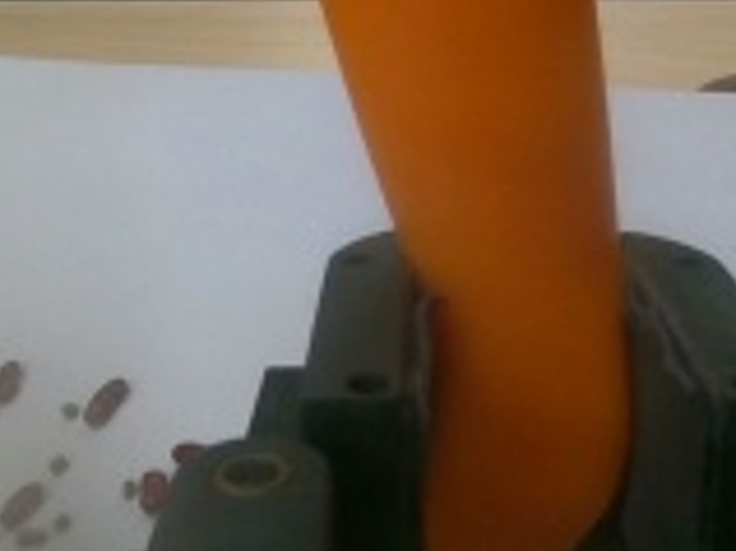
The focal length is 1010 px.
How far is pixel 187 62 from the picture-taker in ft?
1.76

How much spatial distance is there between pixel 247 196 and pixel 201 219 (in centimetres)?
2.0

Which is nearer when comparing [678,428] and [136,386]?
[678,428]

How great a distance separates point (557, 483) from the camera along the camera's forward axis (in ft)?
0.30

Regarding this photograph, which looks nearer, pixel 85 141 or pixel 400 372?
pixel 400 372

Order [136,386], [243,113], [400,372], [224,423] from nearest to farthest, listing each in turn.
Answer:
1. [400,372]
2. [224,423]
3. [136,386]
4. [243,113]

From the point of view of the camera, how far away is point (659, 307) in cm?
8.9

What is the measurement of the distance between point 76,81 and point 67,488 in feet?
0.89

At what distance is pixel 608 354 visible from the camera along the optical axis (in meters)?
0.09

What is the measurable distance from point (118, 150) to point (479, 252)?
15.25 inches

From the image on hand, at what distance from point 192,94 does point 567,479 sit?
1.318 feet

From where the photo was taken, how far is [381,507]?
0.07m

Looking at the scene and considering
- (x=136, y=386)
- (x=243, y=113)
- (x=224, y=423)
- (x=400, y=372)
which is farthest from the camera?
(x=243, y=113)

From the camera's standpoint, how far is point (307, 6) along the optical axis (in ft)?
1.80

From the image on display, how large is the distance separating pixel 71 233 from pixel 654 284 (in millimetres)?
348

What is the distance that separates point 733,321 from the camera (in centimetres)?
8.4

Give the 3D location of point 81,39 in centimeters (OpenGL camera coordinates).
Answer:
(-16.8, 13.9, -59.8)

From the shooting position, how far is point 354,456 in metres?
0.07

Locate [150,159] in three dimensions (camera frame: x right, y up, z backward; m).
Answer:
(-0.092, 0.050, -0.434)

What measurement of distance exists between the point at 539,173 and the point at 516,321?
1.4 centimetres

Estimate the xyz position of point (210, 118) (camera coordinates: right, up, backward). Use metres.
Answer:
(-0.069, 0.070, -0.447)

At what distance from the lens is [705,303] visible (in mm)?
88
